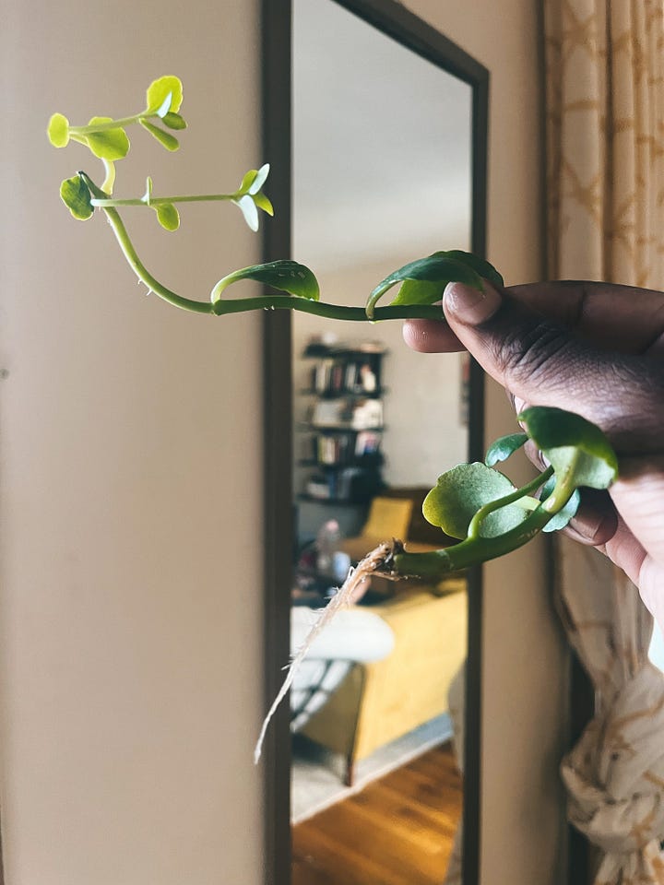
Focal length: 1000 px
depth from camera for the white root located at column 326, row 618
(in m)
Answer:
I'd estimate 0.247 m.
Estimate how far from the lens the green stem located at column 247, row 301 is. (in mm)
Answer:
Looks like 295 mm.
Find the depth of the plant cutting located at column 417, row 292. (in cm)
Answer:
Around 30.6 cm.
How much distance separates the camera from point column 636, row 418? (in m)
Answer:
0.260 m or so.
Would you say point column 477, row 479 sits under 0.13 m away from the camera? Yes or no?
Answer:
no
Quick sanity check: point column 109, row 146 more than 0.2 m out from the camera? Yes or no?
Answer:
yes
